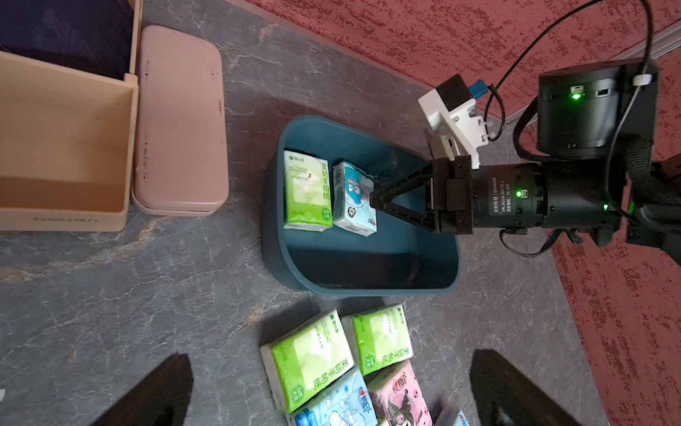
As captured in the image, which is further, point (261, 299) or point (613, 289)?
point (613, 289)

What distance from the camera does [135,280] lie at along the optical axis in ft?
0.732

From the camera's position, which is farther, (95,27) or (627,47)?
(627,47)

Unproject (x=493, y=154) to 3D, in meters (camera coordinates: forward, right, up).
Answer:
(0.675, 0.344, 0.124)

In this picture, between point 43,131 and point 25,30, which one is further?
point 43,131

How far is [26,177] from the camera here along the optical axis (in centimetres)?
19.4

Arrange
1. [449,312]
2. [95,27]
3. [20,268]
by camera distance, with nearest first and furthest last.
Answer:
1. [20,268]
2. [95,27]
3. [449,312]

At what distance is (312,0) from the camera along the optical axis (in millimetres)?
413

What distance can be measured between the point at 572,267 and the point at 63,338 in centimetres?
90.7

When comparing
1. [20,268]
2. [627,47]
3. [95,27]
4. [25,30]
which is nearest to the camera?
[25,30]

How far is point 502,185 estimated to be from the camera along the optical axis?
0.262 m

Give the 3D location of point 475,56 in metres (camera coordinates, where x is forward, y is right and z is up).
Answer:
(0.576, 0.264, 0.289)

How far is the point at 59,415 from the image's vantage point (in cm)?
18.3

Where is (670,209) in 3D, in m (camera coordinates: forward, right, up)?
(0.200, 0.216, 0.003)

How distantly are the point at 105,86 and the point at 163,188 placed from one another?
0.266 ft

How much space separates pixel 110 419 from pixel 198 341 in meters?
0.189

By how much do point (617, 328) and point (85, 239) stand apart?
3.041 feet

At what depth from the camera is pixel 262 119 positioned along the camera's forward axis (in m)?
0.332

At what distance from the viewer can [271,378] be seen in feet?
0.835

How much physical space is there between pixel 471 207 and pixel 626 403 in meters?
0.725

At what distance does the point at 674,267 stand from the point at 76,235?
0.931m

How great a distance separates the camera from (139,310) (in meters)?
0.220

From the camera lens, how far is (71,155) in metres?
0.210
